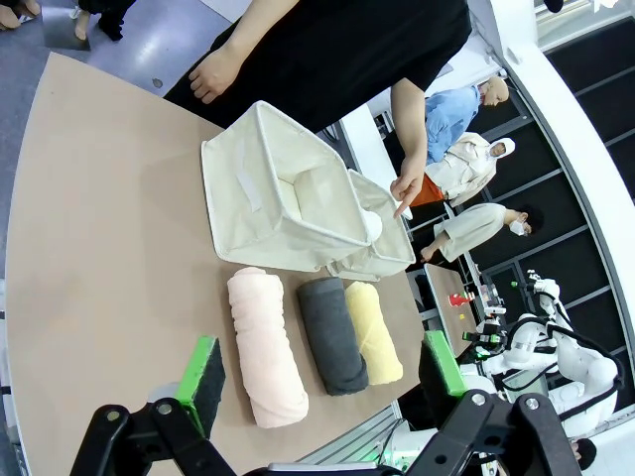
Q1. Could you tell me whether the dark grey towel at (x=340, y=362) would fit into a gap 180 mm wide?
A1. yes

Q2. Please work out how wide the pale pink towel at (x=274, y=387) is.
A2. Maybe 6.5 cm.

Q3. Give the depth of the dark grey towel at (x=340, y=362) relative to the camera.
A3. 56.6 cm from the camera.

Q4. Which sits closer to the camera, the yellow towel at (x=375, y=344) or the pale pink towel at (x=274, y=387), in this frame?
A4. The pale pink towel sits closer.

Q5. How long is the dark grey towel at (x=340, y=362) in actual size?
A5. 19.9 cm or so.

